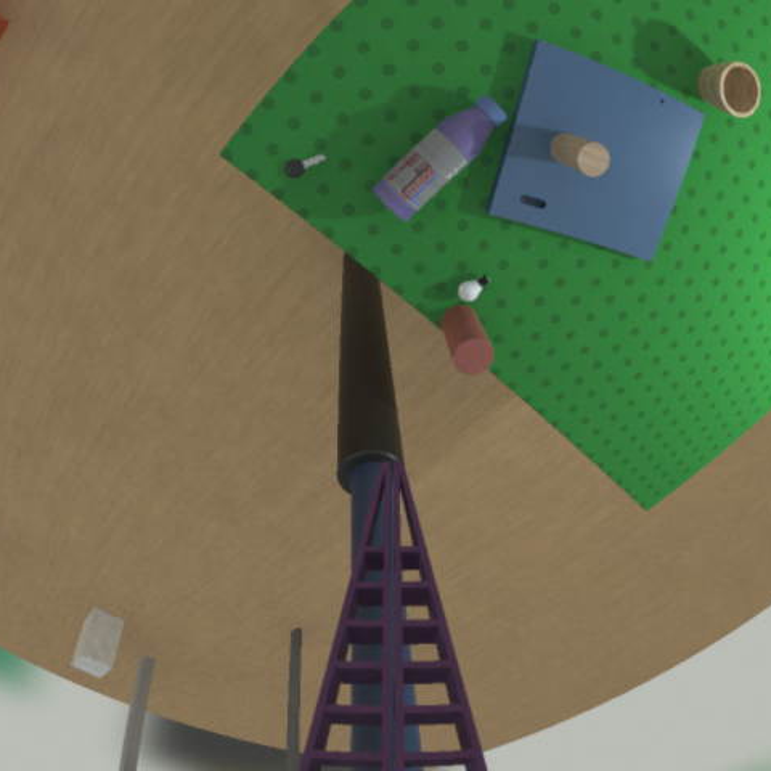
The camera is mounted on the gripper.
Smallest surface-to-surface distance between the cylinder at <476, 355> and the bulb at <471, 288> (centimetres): 1.0
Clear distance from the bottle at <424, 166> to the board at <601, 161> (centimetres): 1.3
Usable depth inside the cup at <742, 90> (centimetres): 4.6
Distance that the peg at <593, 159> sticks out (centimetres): 6.5
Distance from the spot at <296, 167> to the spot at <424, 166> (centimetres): 12.3
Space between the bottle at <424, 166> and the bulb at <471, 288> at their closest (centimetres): 9.5
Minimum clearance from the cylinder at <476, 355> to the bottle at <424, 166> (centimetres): 11.6
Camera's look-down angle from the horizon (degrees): 55
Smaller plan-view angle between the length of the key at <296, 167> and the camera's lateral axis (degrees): 10
